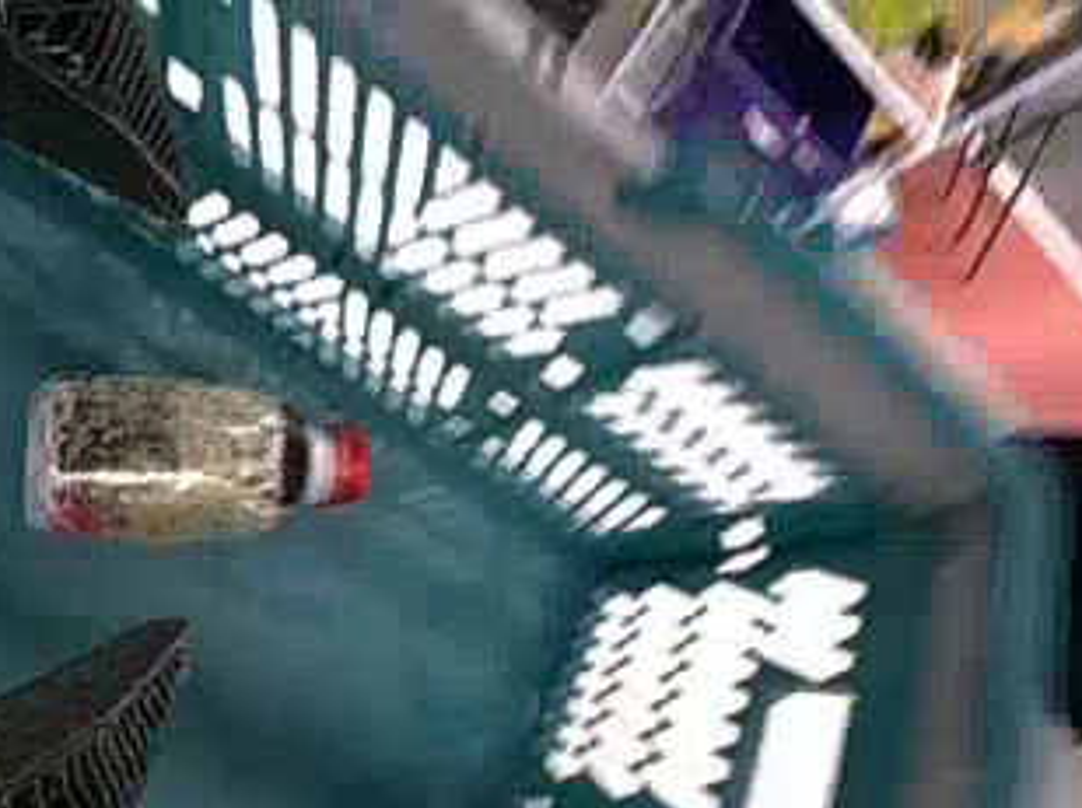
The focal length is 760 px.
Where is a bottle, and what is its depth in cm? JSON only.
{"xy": [169, 459], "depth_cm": 24.8}
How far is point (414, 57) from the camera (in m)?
0.205
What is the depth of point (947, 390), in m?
0.240
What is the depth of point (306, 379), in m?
0.387
